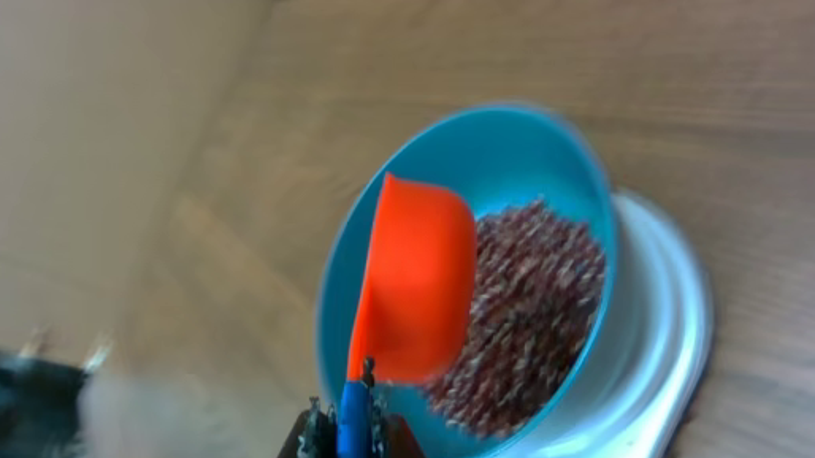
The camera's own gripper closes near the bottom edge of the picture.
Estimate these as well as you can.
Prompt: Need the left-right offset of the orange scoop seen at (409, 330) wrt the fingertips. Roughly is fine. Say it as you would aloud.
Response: eleven millimetres right

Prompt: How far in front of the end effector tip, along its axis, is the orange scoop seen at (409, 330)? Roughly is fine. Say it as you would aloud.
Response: forty-five millimetres

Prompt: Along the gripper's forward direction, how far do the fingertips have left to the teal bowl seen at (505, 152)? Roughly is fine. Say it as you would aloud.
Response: one hundred eighty-five millimetres

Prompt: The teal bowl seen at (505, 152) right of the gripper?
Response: yes

